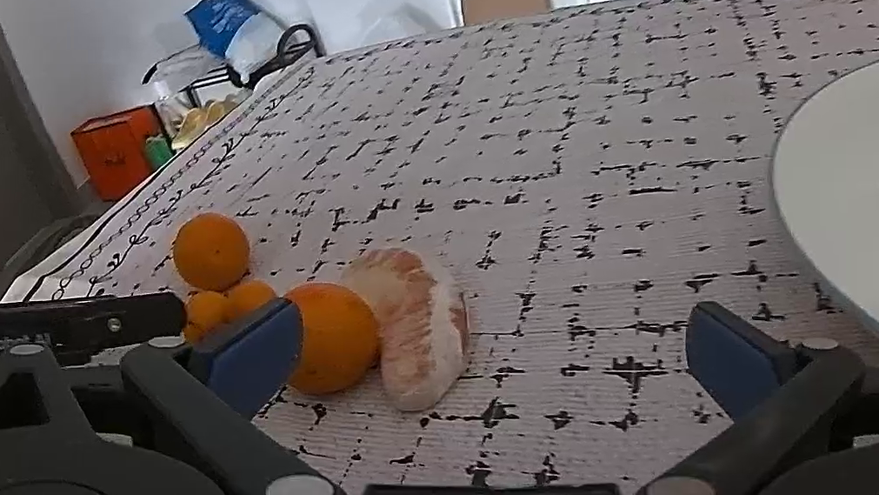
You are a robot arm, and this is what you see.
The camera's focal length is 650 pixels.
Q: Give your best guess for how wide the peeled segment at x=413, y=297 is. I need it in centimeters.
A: Something like 3.3cm.
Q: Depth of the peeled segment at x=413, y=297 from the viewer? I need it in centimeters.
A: About 23.6cm from the camera.
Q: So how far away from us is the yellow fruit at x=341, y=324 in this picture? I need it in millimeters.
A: Approximately 215mm.
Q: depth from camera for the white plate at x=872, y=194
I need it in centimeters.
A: Its depth is about 22.0cm.
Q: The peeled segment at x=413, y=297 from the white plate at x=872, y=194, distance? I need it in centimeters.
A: Estimated: 18.1cm.
